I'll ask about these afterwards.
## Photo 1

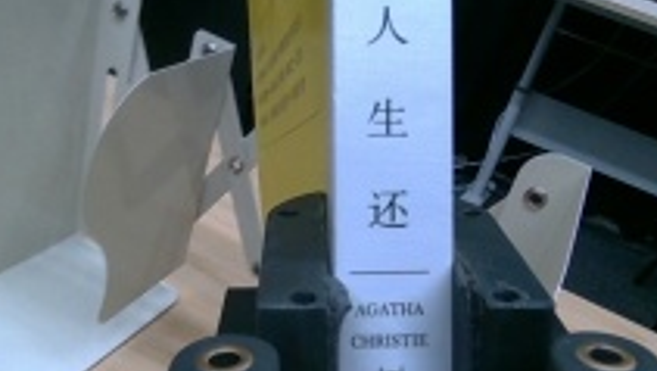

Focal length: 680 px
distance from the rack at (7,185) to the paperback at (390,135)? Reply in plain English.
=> Best guess: 0.323 meters.
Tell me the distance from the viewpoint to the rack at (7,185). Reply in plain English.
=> 0.351 meters from the camera.
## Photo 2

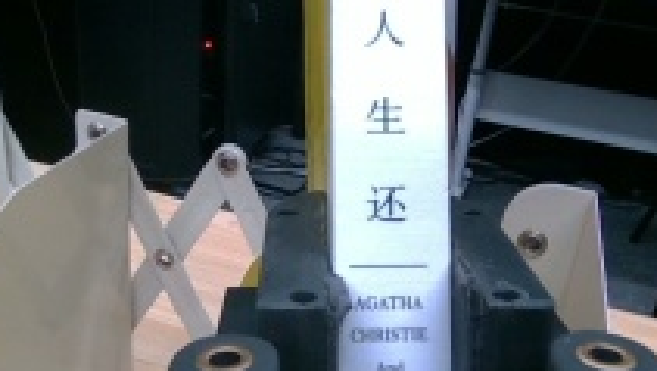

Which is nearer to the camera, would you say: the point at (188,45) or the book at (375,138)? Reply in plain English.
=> The book at (375,138) is nearer the lens.
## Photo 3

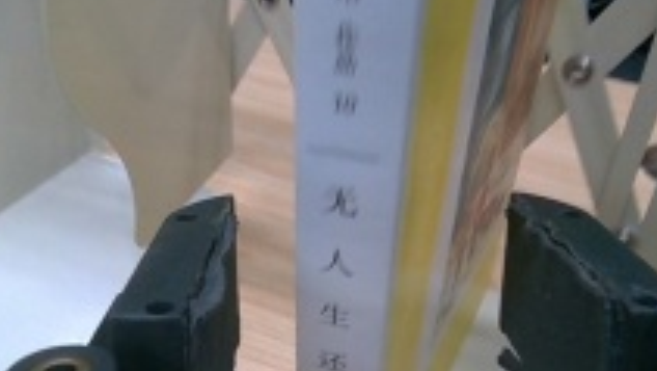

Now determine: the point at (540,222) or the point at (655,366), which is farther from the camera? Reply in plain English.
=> the point at (540,222)
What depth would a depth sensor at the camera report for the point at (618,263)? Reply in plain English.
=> 0.082 meters from the camera.
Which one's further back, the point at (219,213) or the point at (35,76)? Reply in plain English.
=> I'd go with the point at (35,76).
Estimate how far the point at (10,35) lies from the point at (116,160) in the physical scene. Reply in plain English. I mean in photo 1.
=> The distance is about 0.079 meters.
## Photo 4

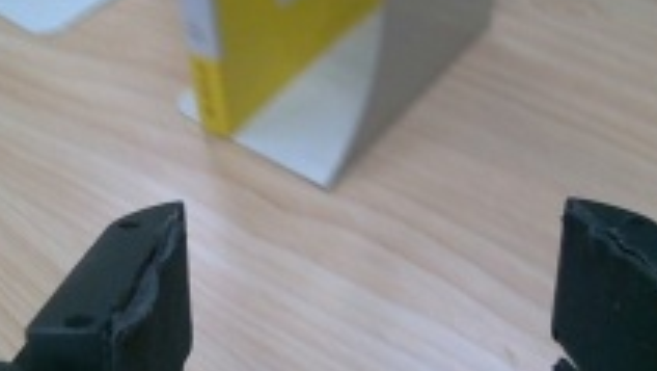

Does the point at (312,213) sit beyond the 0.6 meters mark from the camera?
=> no
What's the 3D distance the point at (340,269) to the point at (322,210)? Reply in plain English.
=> Somewhere around 0.028 meters.
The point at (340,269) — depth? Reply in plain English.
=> I'd estimate 0.238 meters.
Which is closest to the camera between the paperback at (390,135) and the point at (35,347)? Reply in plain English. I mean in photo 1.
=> The paperback at (390,135).
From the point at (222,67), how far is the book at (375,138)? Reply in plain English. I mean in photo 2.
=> Roughly 1.627 meters.
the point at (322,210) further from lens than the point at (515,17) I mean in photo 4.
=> no
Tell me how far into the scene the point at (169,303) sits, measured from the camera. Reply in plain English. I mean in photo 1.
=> It's 0.388 meters away.
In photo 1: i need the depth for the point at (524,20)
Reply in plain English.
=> Approximately 1.930 meters.
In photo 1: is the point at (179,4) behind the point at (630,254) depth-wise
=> no
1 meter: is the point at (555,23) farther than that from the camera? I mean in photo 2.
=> yes
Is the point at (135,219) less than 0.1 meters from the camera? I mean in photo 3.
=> no
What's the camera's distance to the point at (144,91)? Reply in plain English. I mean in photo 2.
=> I'd say 1.564 meters.
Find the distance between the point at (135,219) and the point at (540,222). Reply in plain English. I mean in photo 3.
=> 0.212 meters or so.
